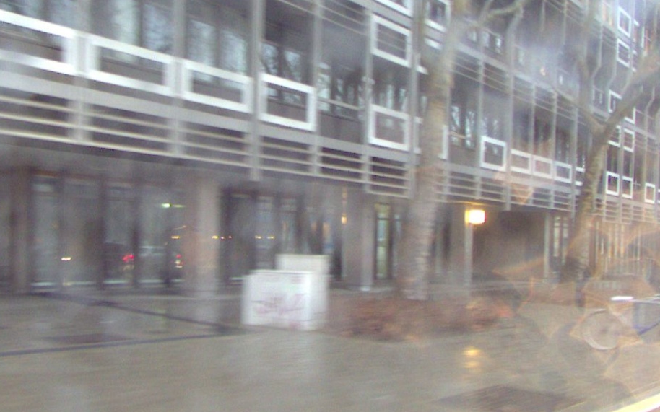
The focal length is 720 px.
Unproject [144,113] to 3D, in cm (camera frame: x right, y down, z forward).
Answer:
(-408, -200, 1559)

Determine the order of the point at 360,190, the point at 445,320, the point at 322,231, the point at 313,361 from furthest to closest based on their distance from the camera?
the point at 322,231 → the point at 360,190 → the point at 445,320 → the point at 313,361

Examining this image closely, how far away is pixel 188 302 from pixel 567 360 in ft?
27.1

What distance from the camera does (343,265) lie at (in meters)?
27.4

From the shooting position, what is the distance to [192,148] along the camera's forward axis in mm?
16824

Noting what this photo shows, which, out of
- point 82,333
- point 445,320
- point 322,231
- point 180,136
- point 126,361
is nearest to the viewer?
point 126,361

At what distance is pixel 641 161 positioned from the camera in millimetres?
48601

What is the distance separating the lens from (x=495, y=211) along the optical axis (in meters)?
37.2

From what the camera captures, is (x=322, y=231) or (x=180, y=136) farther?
(x=322, y=231)

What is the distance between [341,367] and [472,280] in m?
22.3

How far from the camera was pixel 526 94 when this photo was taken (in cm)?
3038

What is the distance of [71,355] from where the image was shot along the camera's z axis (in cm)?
831

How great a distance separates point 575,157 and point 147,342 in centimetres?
2933

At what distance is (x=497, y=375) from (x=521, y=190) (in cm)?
2240

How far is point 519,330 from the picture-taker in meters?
14.3

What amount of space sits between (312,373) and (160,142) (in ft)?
30.2

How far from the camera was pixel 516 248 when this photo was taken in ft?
120

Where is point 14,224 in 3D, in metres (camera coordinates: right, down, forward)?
(-7.64, 0.39, 16.45)

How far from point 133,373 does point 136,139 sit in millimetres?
8835

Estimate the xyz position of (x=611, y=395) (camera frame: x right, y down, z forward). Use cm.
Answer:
(284, 189, 793)

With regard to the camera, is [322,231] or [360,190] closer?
[360,190]

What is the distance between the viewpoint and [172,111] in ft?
48.6

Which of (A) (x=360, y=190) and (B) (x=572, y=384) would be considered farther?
(A) (x=360, y=190)
